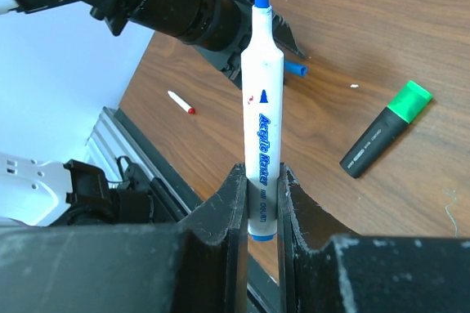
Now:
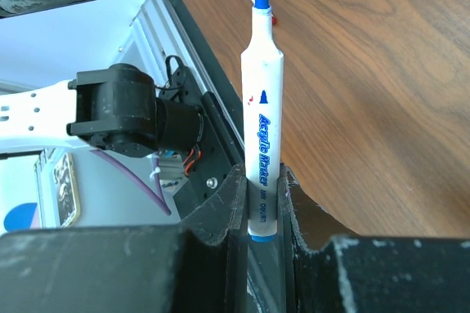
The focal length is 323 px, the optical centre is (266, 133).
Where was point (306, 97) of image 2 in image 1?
[225, 157]
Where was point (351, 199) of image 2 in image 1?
hidden
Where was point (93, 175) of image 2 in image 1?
hidden
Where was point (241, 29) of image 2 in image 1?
[173, 123]
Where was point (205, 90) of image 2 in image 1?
[152, 176]
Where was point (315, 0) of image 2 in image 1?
[217, 90]
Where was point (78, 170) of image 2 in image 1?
hidden
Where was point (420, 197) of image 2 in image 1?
hidden
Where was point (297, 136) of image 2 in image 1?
hidden
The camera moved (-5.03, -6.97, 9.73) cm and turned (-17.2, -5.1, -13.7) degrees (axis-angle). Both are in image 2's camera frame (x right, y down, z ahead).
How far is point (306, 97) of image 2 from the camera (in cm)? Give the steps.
In image 1: (225, 157)
Lens distortion: small
Without the rotation = (225, 157) rotated by (17.2, 5.1, 13.7) degrees = (260, 53)
Shift in x = 260 - 306 = -46 px
Pixels from centre = 260 - 266 = -6 px
Depth = (focal length * move right - pixels from centre * move ahead) / shift = (323 * (-5.03) - (-6) * 9.73) / (-46) = (-1624.69 - (-58.38)) / (-46) = -1566.31 / (-46) = 34.1 cm
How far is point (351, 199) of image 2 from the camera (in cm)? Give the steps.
In image 1: hidden, so can't triangulate
Depth by eye ≈ 28.8 cm
